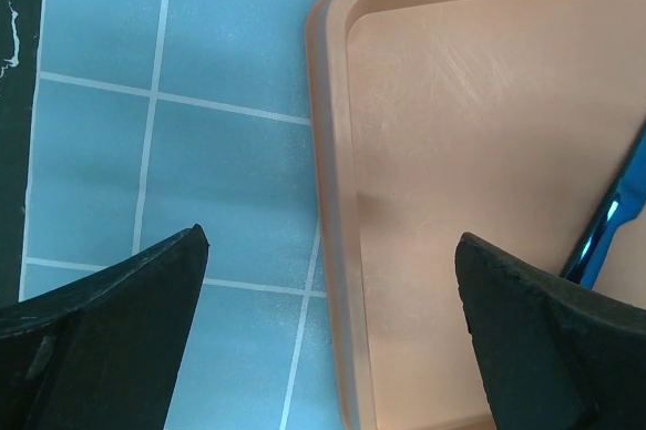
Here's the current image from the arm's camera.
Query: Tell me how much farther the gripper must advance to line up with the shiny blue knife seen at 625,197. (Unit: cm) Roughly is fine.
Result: 5 cm
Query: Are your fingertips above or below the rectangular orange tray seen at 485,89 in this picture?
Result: Below
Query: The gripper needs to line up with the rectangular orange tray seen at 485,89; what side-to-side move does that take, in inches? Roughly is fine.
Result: 3 in right
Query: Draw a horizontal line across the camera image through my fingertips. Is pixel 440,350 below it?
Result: Yes
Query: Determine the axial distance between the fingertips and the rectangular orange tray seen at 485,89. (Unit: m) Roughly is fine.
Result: 0.08 m
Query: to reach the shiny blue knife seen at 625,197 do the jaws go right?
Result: Yes
